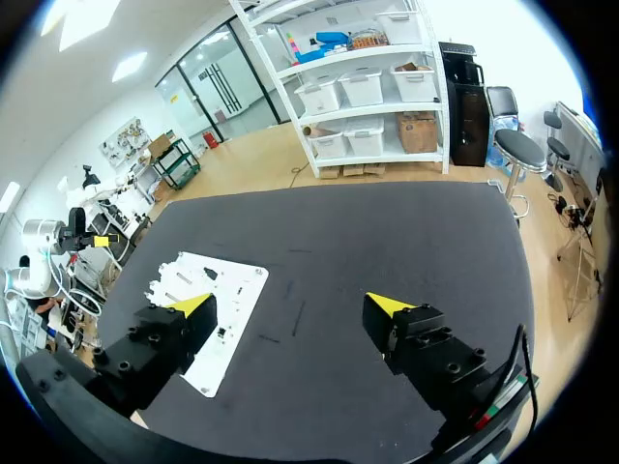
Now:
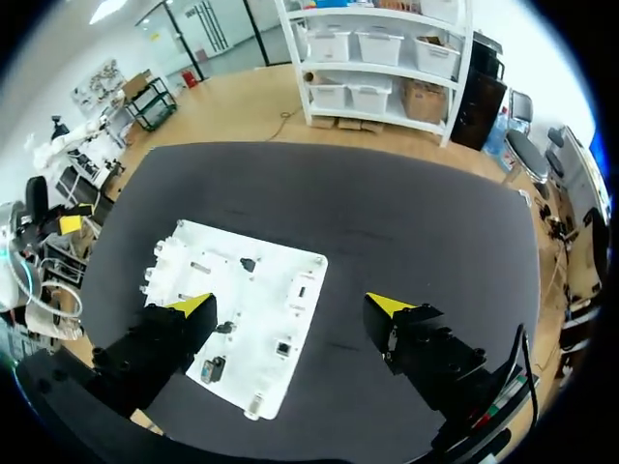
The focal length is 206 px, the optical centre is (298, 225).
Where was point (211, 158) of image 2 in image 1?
[211, 208]
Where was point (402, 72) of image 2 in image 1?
[389, 108]
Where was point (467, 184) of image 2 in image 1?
[416, 193]
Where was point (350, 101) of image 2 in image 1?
[350, 148]
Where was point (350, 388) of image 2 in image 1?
[279, 380]
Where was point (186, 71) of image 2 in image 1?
[206, 132]
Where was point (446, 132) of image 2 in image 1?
[444, 157]
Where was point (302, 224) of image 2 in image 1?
[260, 250]
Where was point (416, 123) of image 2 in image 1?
[414, 155]
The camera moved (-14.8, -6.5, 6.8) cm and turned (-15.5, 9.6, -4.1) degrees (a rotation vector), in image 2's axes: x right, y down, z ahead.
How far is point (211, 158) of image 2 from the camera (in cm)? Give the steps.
In image 1: (211, 208)
Lens distortion: too large to triangulate
Estimated depth ~ 44.6 cm
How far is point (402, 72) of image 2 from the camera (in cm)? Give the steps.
In image 1: (389, 108)
Lens distortion: too large to triangulate
Estimated depth ~ 82.2 cm
